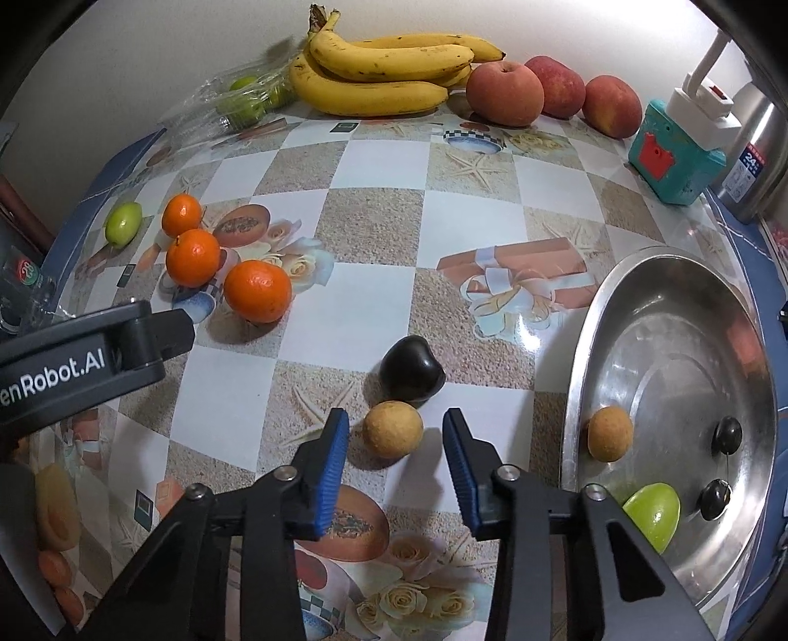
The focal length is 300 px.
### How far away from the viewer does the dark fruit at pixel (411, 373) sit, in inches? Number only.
4.9

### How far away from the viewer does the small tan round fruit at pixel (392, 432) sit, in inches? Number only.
4.5

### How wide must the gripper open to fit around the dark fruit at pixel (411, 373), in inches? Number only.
1.0

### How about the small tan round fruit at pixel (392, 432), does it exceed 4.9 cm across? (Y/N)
N.

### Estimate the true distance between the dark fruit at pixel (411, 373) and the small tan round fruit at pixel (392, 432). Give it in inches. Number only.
1.0

